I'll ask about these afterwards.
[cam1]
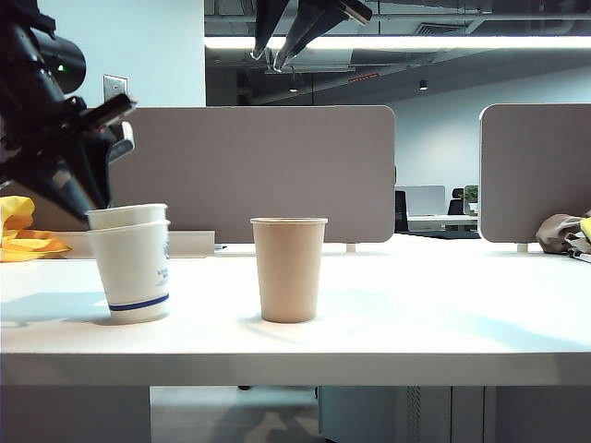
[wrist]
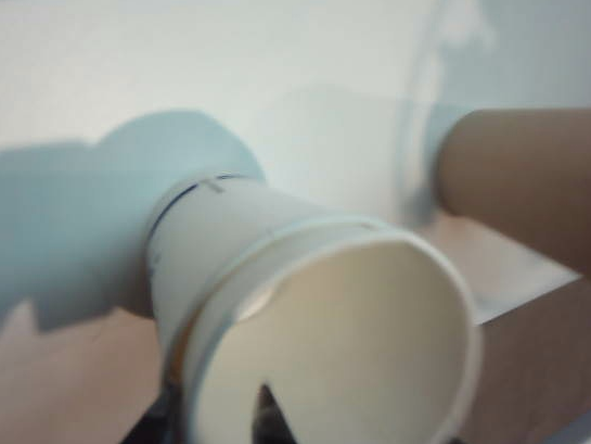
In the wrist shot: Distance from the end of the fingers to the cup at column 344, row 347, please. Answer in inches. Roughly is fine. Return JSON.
{"value_in": 3}

